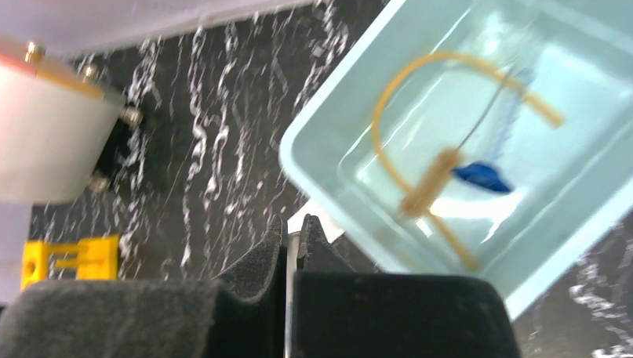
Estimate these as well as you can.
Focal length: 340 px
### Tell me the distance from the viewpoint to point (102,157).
58.3 cm

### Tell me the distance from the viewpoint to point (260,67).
48.6 cm

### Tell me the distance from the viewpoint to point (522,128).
34.8 cm

